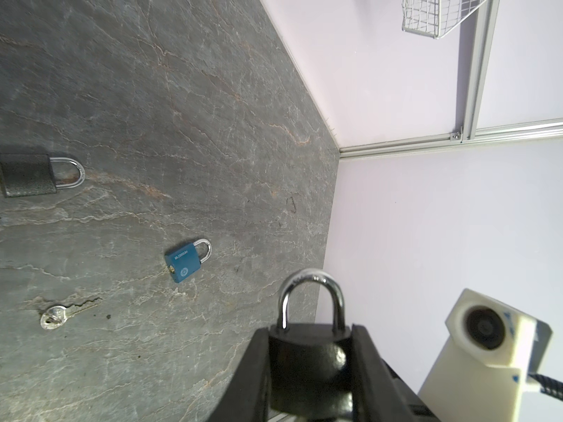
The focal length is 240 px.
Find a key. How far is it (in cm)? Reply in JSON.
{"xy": [58, 314], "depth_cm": 21.0}
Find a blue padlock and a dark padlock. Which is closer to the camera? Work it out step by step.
Blue padlock: pixel (184, 261), depth ≈ 30.4 cm
Dark padlock: pixel (309, 349), depth ≈ 7.9 cm
Compare the depths: 7.9 < 30.4
Closer: dark padlock
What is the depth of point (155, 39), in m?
0.287
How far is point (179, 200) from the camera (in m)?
0.314
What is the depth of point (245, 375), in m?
0.068
